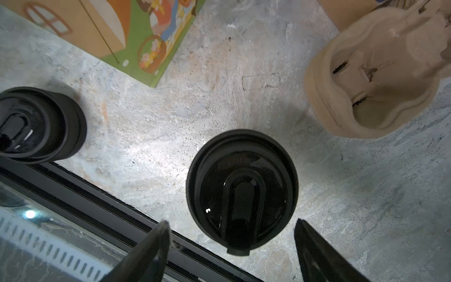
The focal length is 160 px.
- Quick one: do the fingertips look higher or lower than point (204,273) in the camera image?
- higher
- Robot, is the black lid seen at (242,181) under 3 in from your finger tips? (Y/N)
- Y
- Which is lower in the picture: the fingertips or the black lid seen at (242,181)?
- the fingertips
